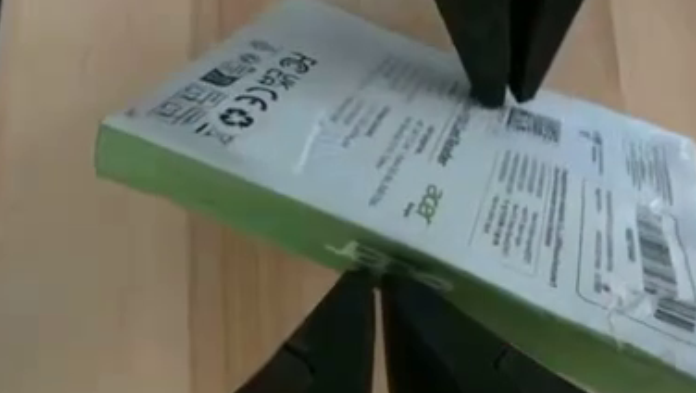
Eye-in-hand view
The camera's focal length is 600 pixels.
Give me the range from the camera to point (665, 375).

Approx. 9.7 cm

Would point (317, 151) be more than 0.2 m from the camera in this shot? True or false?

False

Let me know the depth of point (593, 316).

Approx. 9.9 cm

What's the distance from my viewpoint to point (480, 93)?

Approx. 13.3 cm

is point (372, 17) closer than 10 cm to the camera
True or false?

False

